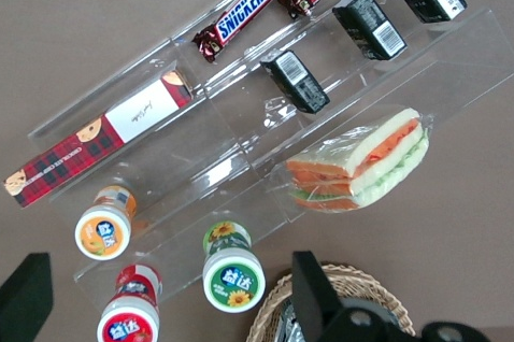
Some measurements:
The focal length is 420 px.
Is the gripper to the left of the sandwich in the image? yes
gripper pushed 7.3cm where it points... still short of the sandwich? yes
